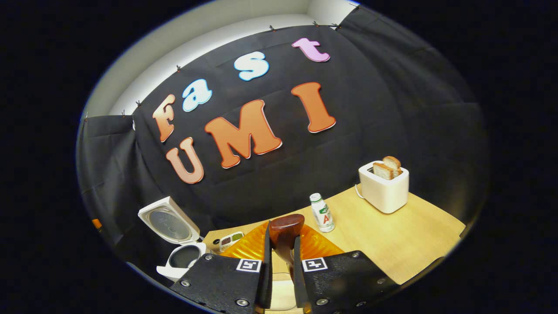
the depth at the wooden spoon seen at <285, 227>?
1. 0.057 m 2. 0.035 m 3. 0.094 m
3.
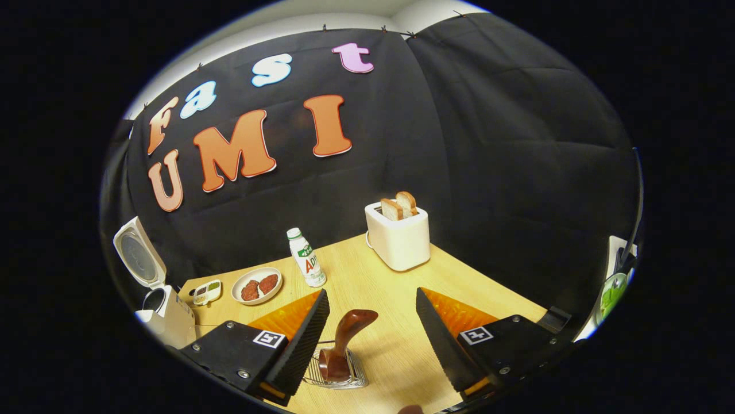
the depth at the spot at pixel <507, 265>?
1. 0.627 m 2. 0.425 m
1.
